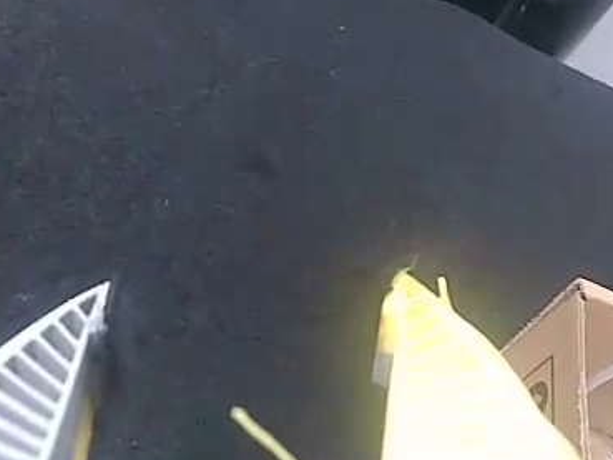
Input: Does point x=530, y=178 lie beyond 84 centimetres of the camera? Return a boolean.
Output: False
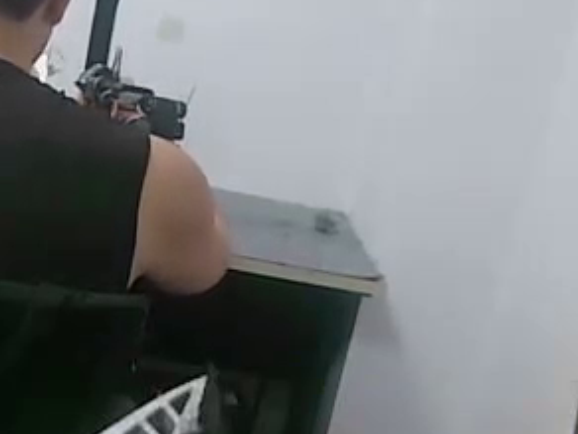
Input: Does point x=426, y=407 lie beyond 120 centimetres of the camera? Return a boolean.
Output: True
